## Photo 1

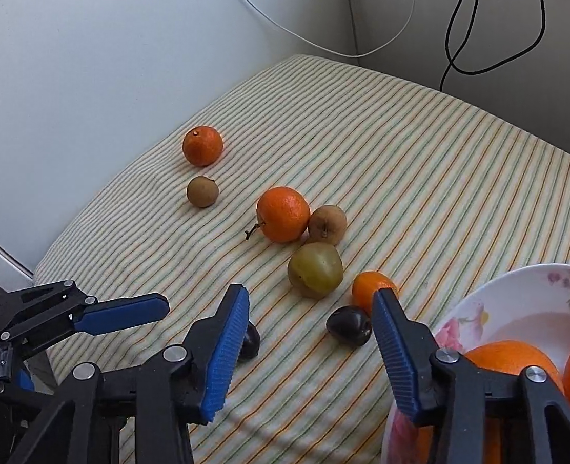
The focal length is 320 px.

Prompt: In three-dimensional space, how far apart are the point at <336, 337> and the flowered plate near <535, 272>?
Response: 114mm.

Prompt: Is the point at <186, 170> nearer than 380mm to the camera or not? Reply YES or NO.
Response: YES.

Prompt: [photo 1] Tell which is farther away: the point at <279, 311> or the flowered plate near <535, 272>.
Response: The point at <279, 311>.

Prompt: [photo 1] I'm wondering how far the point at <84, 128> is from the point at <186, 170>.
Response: 132mm.

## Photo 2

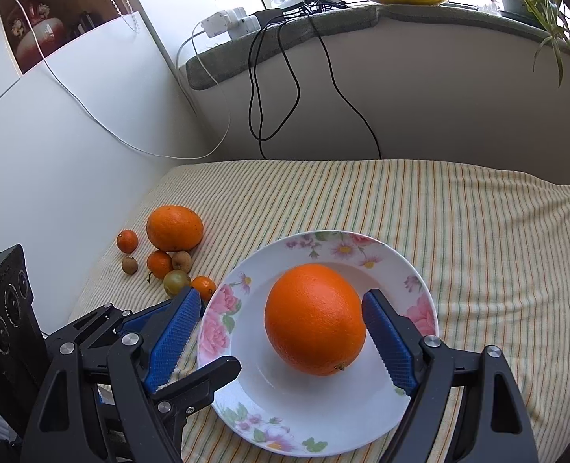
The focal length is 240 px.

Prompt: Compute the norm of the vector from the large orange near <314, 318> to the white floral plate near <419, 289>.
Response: 80mm.

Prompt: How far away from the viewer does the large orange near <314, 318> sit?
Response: 125mm.

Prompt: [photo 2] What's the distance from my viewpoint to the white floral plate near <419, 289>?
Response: 147mm.

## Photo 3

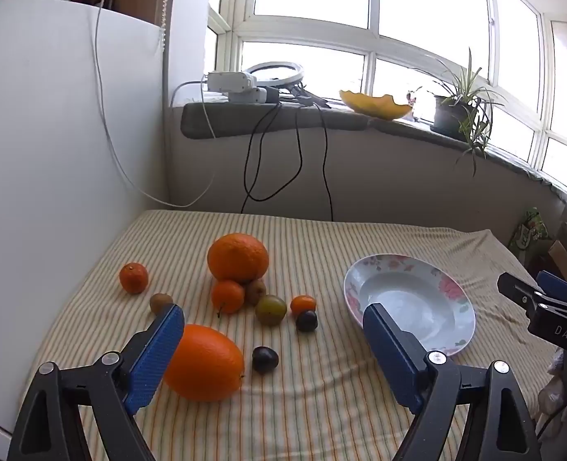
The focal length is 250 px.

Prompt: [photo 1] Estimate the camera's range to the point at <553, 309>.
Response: 122mm.

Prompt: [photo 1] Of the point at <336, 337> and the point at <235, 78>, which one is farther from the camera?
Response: The point at <235, 78>.

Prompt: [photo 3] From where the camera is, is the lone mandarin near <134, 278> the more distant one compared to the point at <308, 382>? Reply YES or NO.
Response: YES.

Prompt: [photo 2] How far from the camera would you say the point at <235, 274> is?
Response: 208mm.

